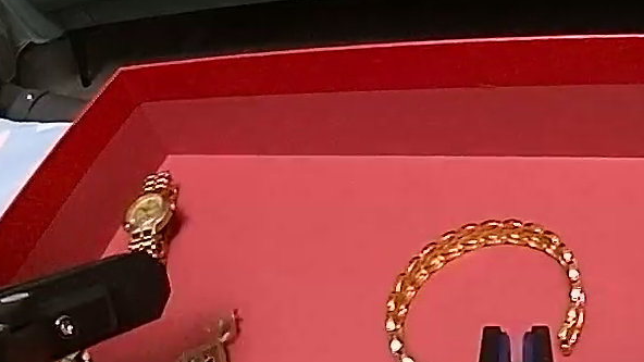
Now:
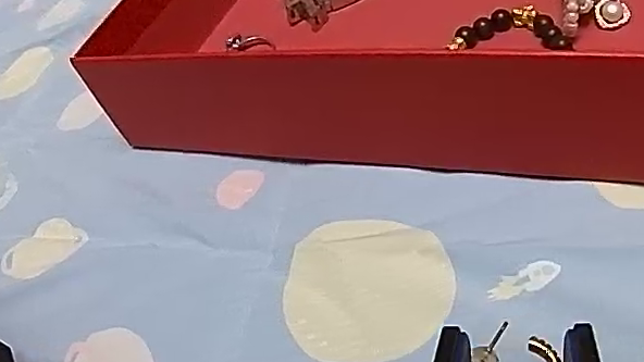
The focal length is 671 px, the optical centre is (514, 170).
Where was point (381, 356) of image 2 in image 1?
out of view
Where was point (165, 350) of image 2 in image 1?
out of view
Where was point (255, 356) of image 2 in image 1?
out of view
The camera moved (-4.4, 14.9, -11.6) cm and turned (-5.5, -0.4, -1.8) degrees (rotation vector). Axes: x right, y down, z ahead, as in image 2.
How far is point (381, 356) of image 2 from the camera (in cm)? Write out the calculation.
Match in image 1: out of view, so can't triangulate
Estimated depth: about 17.4 cm
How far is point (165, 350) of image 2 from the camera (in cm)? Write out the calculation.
Match in image 1: out of view, so can't triangulate
Estimated depth: about 18.2 cm
